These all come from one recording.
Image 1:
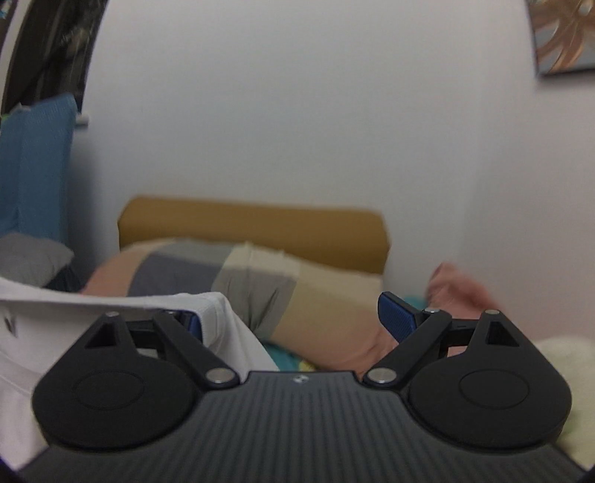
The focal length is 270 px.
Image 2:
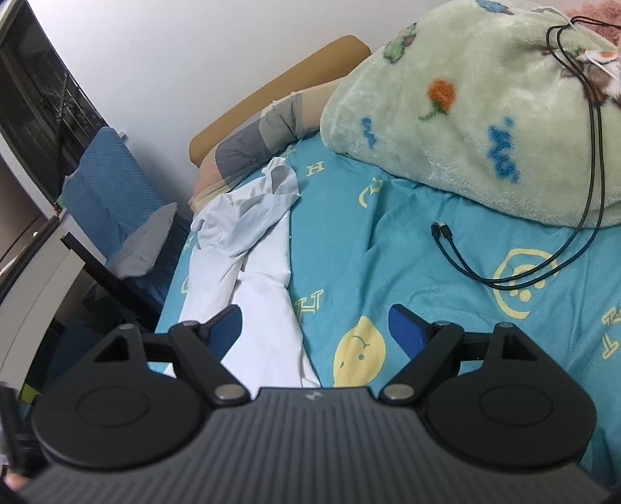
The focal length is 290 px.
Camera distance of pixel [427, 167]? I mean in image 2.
approx. 346 millimetres
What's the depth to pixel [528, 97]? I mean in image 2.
approx. 205 millimetres
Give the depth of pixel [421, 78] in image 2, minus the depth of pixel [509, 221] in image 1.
-403 millimetres
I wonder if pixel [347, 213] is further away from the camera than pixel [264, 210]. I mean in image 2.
no
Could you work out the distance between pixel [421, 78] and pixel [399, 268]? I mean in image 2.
approx. 235 millimetres
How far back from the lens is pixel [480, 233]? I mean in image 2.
approx. 289 millimetres
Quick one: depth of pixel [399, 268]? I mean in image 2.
approx. 306 millimetres
